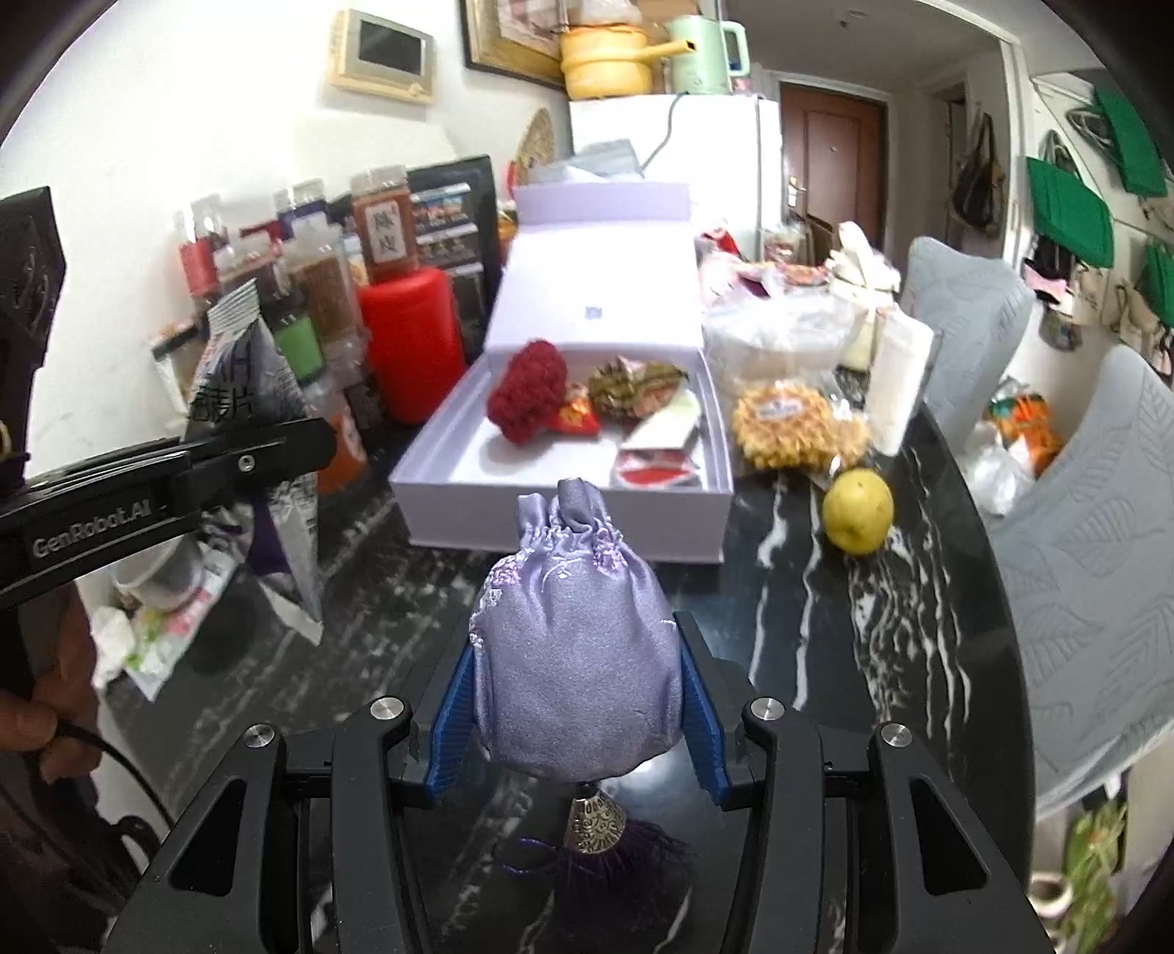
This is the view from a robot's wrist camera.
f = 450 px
Query: For a robot that picked up the yellow fruit near (858, 505), which way would it carry it to reach the white box near (601, 276), left or right in the frame?
Result: left
Query: Moving the yellow fruit near (858, 505) toward the lavender drawstring pouch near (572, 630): is that a move to the left or to the right in this view?
Result: left
Query: For the lavender drawstring pouch to reach the white box near (601, 276), which depth direction relative to the camera is needed: farther or closer?
Result: farther
Query: Is the lavender drawstring pouch too wide to fit in a gripper that opens to 2cm?
Result: yep
Query: Would carrying the lavender drawstring pouch to the yellow fruit near (858, 505) move it farther from the camera or closer to the camera?
Result: farther
Query: Toward the white box near (601, 276) in the image: is the lavender drawstring pouch moved up or down?
Result: up
Query: For the yellow fruit near (858, 505) to reach the white box near (601, 276), which vertical direction in the image does it need to move?
Result: up
